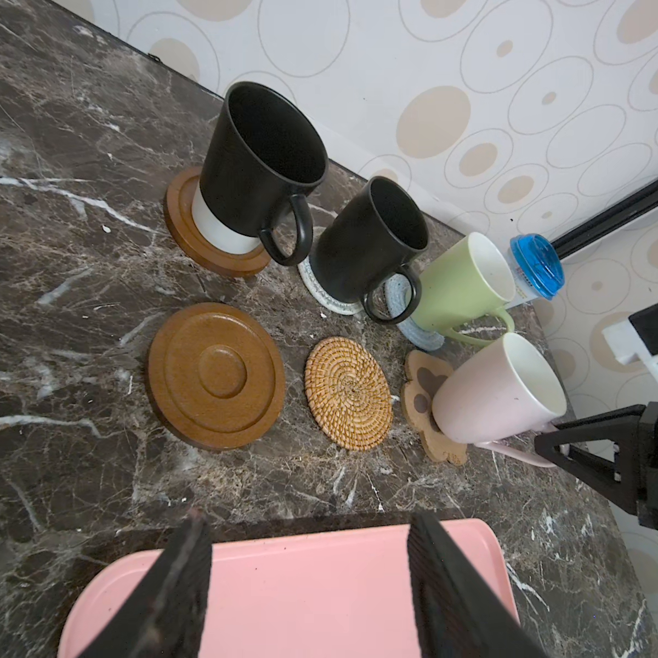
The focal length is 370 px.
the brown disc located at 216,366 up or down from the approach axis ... Down
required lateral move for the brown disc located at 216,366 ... Left
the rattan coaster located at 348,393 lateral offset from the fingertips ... 4.1 cm right
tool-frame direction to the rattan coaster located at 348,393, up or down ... Down
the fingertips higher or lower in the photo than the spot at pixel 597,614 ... Higher
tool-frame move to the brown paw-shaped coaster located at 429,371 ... 14.7 cm right, 15.2 cm down and 31.0 cm forward
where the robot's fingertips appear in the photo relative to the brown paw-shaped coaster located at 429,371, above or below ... Below
